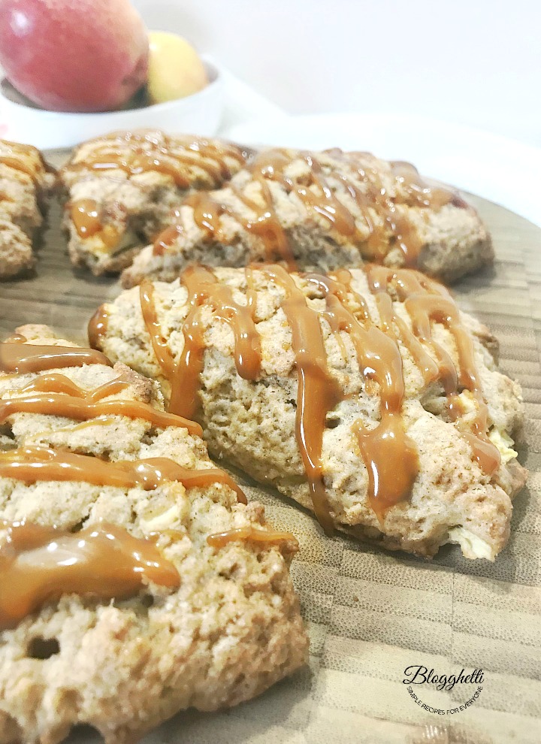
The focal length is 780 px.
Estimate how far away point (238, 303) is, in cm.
45.5
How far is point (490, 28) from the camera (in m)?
0.540
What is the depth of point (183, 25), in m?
0.625
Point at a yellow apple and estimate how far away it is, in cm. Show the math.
Pixel: (173, 68)
Edges: (163, 31), (181, 98)
Apparent size = √((181 − 163)² + (98 − 31)²) = 69 px
True size ≈ 5.5 cm
Distance = focal length × true size ÷ apparent size = 780 × 5.5 ÷ 69 = 62.2 cm
